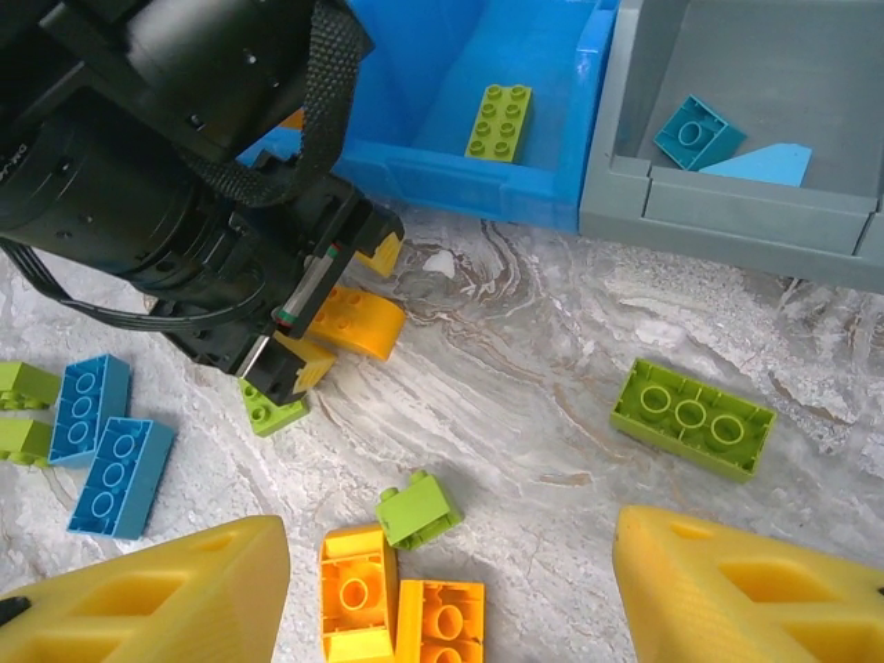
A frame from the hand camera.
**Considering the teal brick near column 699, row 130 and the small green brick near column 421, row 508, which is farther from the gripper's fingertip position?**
the teal brick

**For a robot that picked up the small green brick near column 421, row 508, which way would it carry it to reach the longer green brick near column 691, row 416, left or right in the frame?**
right

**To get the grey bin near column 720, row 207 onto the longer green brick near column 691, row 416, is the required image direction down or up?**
down

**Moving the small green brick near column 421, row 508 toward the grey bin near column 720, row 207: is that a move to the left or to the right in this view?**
right

